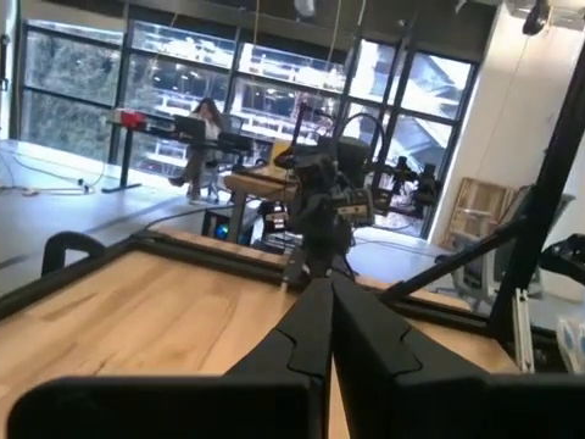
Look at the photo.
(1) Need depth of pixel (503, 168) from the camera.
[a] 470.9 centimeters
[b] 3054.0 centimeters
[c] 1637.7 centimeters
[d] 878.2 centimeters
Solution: a
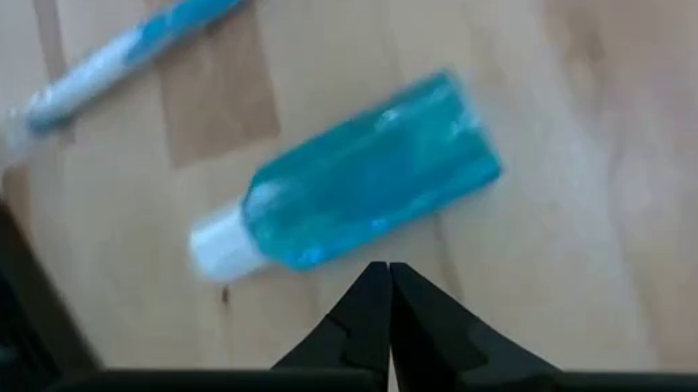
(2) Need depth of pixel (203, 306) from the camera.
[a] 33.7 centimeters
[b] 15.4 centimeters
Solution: b
